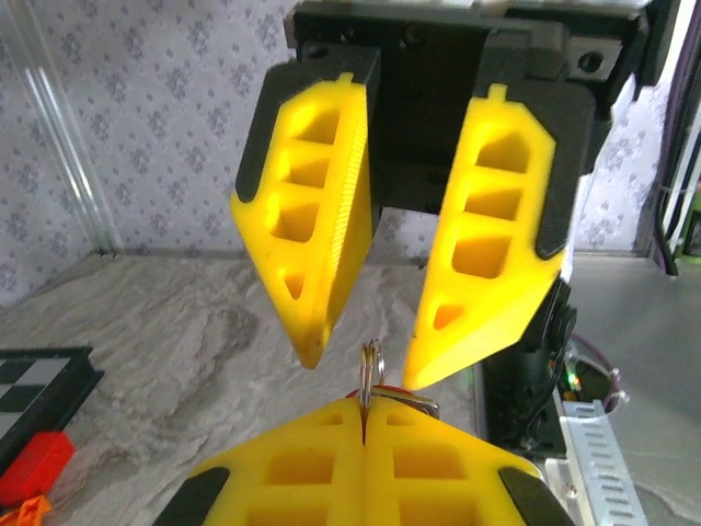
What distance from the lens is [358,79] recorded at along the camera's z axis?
10.7 centimetres

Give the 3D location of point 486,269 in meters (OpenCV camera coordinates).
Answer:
(0.029, 0.001, 0.094)

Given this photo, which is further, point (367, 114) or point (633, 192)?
point (633, 192)

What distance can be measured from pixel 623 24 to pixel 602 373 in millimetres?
467

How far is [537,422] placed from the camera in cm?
41.7

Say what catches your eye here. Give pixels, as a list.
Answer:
- keyring [371, 366]

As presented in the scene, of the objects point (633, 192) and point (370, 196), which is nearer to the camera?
point (370, 196)

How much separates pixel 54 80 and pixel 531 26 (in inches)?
35.09

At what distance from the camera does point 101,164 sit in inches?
32.16

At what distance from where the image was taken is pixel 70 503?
388mm

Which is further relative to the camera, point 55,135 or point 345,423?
point 55,135

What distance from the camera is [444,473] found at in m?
0.07

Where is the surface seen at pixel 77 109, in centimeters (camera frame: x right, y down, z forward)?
(-50.3, -27.9, 76.7)

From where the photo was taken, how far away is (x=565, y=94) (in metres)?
0.10

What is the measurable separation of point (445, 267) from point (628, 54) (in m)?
0.08

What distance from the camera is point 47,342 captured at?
0.60 metres

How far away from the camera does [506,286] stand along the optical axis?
0.278 feet

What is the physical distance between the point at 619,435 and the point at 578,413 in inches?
1.54
